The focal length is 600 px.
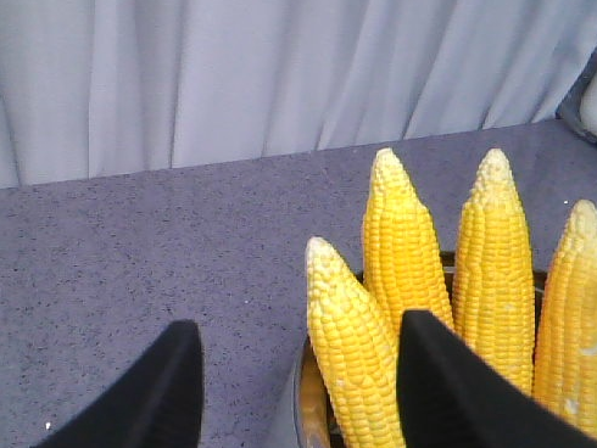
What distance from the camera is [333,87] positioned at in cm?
68.0

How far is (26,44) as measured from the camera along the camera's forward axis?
52.0 centimetres

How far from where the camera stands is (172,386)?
97 mm

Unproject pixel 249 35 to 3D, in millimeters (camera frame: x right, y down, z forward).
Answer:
(-48, -183, 582)

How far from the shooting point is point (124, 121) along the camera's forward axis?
0.585 metres

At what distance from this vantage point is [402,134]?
784 millimetres

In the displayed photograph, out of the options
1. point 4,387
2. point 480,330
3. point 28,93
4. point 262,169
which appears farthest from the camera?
point 262,169

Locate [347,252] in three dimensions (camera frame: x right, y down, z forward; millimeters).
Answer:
(48, 28, 594)

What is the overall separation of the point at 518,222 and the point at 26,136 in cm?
45.0

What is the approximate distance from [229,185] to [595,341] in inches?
15.71

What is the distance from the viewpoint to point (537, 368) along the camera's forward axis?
1.183 ft

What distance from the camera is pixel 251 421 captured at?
435mm

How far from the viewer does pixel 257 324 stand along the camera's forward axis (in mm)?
505

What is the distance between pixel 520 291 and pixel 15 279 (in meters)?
0.387

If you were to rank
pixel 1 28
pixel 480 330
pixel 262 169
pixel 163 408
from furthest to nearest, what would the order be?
pixel 262 169, pixel 1 28, pixel 480 330, pixel 163 408

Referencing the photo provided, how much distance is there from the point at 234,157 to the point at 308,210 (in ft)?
0.362

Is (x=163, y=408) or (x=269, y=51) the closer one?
(x=163, y=408)

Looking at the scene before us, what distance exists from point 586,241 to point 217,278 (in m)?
0.302

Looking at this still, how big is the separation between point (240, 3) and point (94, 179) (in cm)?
22.8

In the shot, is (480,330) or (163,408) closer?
(163,408)

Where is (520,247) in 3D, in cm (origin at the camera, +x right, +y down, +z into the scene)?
(12.9, 1.4, 35.5)

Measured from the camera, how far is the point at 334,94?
0.687m
